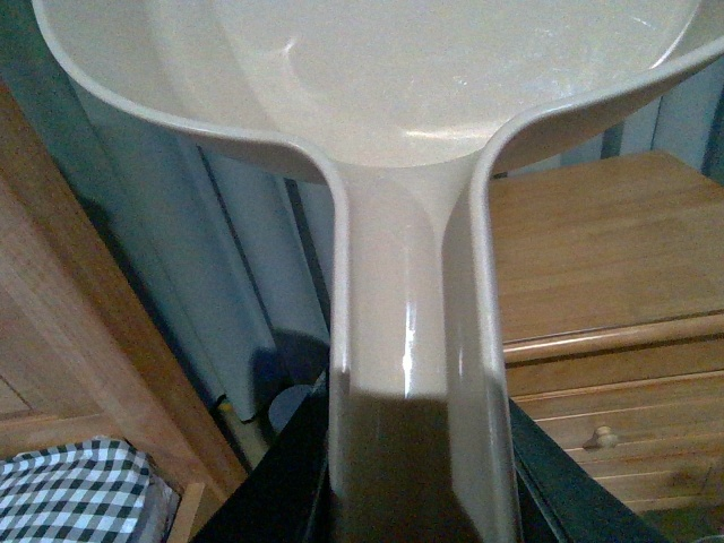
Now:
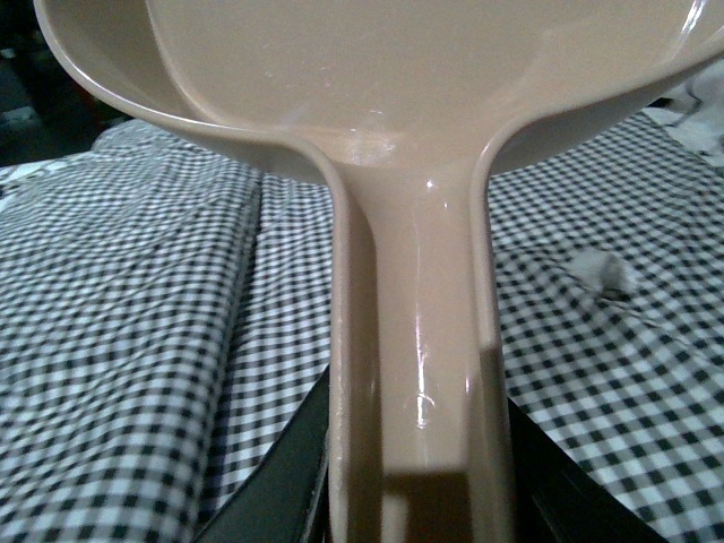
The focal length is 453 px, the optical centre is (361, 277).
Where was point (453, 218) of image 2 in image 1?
moved
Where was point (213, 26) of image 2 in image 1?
[225, 38]
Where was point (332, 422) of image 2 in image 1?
moved
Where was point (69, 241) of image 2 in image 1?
hidden
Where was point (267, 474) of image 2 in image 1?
on the gripper
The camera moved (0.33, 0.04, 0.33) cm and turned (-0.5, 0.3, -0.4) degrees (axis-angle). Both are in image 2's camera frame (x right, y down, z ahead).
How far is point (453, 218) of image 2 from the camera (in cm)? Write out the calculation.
In image 1: it moved, so can't triangulate
Estimated depth ≈ 9.6 cm
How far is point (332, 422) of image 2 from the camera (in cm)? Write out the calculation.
In image 1: it moved, so can't triangulate
Estimated depth ≈ 7.2 cm
